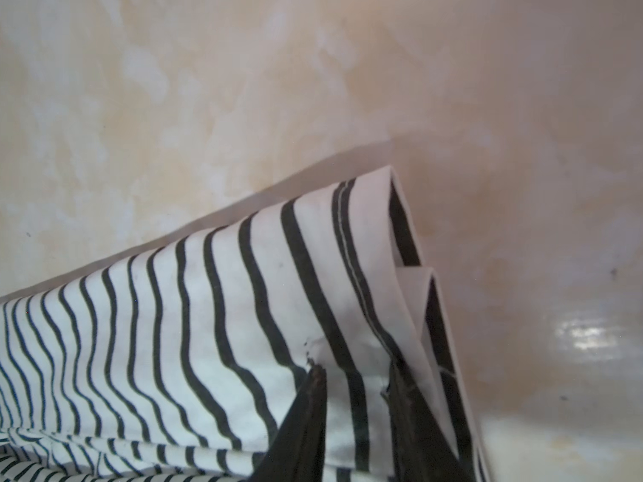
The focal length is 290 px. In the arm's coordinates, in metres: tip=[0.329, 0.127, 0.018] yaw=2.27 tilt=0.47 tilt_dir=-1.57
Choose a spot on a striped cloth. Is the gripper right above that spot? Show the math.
Striped cloth: at (131, 374)
Going straight down, the gripper lands at: (353, 378)
Error right in the picture ≈ -0.119 m
Error up in the picture ≈ -0.031 m
Picture right, in the arm's axes = (cos(yaw), sin(yaw)) = (cos(2.27), sin(2.27)) = (-0.644, 0.765)
Picture up, in the arm's axes = (-sin(yaw), cos(yaw)) = (-0.765, -0.644)
Move = error right · picture right + error up · picture up = -0.119 · (-0.644, 0.765) + (-0.031) · (-0.765, -0.644) = (0.100, -0.071) m
Goal = tip + move = (0.329, 0.127) + (0.100, -0.071) = (0.429, 0.056) m
Length of the move = √(0.100² + (-0.071)²) = 0.123 m
Lined up (within 0.02 m)? 0.123 ≥ 0.02, so no
